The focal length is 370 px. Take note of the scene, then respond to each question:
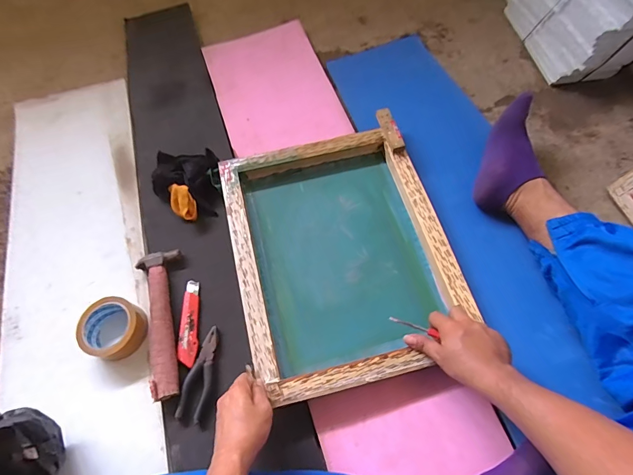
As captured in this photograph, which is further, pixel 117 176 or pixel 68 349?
pixel 117 176

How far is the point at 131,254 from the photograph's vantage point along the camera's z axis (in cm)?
72.2

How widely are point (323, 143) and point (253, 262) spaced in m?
0.288

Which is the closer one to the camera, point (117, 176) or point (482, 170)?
point (482, 170)

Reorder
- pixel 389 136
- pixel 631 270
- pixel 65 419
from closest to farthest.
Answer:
pixel 631 270
pixel 65 419
pixel 389 136

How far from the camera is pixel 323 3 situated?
977 mm

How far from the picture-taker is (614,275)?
52.6 centimetres

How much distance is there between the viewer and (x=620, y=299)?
508 mm

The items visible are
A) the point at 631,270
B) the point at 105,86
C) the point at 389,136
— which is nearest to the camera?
the point at 631,270

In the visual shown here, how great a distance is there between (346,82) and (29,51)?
82.8 centimetres

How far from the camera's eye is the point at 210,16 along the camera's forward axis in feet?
3.314

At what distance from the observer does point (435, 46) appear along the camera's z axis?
36.59 inches

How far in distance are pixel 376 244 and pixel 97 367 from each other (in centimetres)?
53.3

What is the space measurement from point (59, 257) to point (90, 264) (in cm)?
6.6

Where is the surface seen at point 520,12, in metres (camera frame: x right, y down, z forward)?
(0.491, -0.541, 0.899)

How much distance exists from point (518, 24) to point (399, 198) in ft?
1.887

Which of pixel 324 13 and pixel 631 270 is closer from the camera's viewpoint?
pixel 631 270

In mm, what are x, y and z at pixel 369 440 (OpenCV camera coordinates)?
(81, 309, 568)

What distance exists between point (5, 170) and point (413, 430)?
0.973 metres

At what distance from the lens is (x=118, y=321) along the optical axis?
2.208 ft

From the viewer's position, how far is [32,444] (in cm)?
50.8

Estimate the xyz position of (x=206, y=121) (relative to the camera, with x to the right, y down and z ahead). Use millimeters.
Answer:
(-250, -263, 848)

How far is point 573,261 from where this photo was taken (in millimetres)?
568
